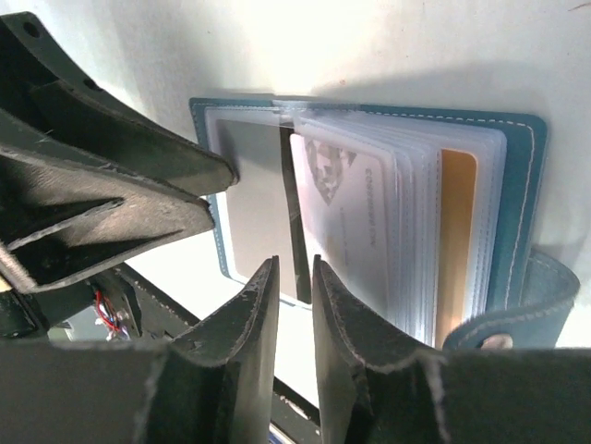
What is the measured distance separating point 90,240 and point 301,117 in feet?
0.339

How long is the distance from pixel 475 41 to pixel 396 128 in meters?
0.030

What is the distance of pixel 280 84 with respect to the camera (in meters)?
0.160

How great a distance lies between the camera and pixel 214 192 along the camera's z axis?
7.84 inches

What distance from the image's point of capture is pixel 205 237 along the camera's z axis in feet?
0.838

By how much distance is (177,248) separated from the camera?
0.956 feet

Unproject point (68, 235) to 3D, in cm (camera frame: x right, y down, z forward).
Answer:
(-9.7, 0.6, 16.9)

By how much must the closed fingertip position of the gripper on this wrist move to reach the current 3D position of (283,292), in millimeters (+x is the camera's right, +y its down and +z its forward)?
(-6, 20, 62)

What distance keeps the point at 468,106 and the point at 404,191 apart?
0.034m

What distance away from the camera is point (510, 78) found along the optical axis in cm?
10.5

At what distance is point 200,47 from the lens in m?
0.182

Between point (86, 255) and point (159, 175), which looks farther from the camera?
point (159, 175)

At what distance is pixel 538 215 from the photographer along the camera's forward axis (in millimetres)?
115

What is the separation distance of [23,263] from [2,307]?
28.2cm

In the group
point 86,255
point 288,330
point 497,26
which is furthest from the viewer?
point 288,330

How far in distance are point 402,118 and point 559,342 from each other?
0.289 feet

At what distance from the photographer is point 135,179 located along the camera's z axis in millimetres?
152

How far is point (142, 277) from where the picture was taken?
1.230 ft

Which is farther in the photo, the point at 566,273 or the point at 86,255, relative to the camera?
the point at 86,255

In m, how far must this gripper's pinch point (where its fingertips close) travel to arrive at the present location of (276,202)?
0.045

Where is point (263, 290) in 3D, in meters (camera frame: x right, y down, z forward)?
(-0.009, 0.018, 0.106)

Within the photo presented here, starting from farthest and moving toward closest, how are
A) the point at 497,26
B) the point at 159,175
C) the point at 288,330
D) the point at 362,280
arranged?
the point at 288,330 → the point at 159,175 → the point at 362,280 → the point at 497,26

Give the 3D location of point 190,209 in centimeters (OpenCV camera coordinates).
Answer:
(-4.1, -0.5, 15.7)

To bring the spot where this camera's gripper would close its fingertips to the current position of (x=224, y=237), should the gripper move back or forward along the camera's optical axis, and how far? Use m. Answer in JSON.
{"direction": "forward", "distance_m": 0.085}

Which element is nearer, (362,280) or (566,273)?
(566,273)

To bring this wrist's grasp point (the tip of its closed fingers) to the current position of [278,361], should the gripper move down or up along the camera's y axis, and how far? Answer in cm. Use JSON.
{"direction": "down", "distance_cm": 7.4}

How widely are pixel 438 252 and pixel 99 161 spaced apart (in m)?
0.125
